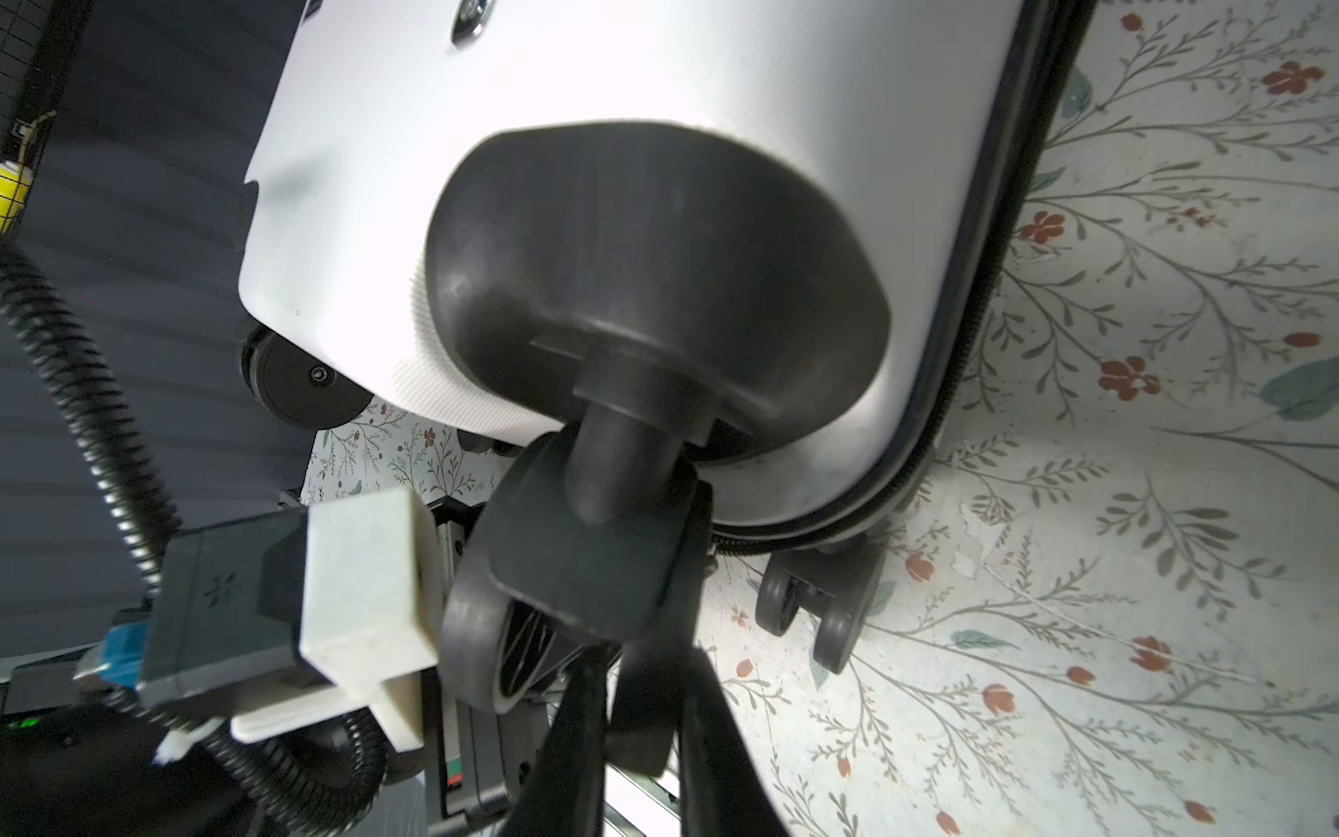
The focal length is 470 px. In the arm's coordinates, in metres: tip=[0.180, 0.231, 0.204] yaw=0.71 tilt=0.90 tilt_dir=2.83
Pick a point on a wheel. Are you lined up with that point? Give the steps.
Wheel: pixel (778, 591)
Spot straight below the gripper: (813, 605)
Gap right in the image: about -0.014 m
Gap up in the image: about 0.005 m
Image right, in the arm's axes = (cos(yaw), sin(yaw)) = (cos(0.71), sin(0.71)) = (0.758, 0.652)
Image up, in the arm's axes = (-sin(yaw), cos(yaw)) = (-0.652, 0.758)
Move = gap right * image right + gap up * image up = -0.014 * (0.758, 0.652) + 0.005 * (-0.652, 0.758) = (-0.014, -0.005) m
Target = tip + move = (0.180, 0.231) + (-0.014, -0.005) = (0.166, 0.226) m
Distance to move = sqrt((-0.014)^2 + (-0.005)^2) = 0.015 m
Lined up (within 0.02 m)? 0.015 < 0.02, so yes
